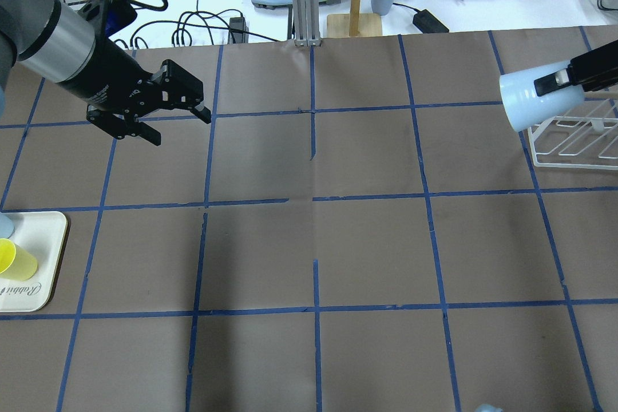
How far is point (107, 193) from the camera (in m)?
0.916
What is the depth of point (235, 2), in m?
1.275
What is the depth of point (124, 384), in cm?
74.7
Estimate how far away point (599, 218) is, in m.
0.831
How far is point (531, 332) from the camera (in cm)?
74.7
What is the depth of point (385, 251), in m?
0.830
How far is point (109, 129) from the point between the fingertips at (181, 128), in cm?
9.4
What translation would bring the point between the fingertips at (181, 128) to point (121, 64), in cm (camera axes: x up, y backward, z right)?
4.5, 13.3, -2.6
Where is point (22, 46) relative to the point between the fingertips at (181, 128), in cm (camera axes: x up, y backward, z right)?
3.7, 20.5, -8.5
